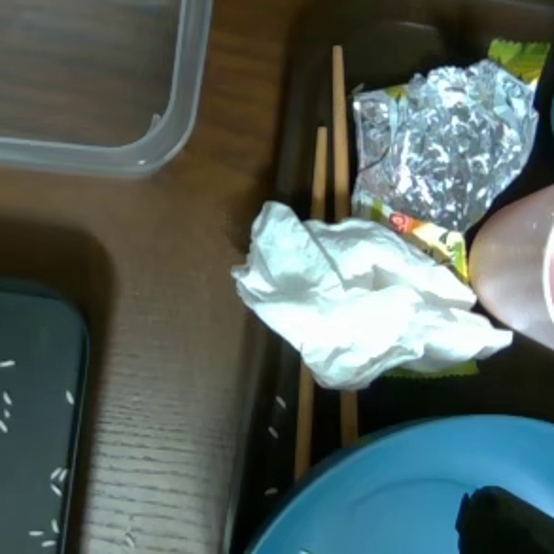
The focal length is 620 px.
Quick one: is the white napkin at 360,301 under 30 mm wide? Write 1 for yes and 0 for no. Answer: 0
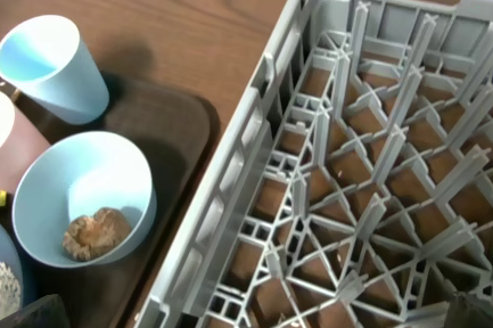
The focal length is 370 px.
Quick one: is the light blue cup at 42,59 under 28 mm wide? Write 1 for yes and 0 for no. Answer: 0
